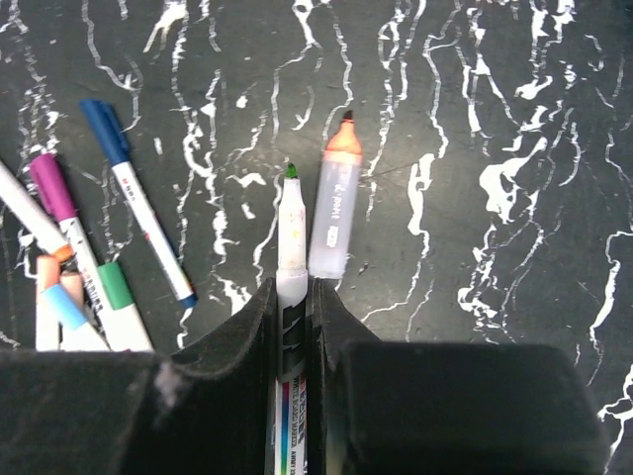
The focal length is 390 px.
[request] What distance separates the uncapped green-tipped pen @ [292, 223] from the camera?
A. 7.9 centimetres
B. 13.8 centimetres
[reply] B
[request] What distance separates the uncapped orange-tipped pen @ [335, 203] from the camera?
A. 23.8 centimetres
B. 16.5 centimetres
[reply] A
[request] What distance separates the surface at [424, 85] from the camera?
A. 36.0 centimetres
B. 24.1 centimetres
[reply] B
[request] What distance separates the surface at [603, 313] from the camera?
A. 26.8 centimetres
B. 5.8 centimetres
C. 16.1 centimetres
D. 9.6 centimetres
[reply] A
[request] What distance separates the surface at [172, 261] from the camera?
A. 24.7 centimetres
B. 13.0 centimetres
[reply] A
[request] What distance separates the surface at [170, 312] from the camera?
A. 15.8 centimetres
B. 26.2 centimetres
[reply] B
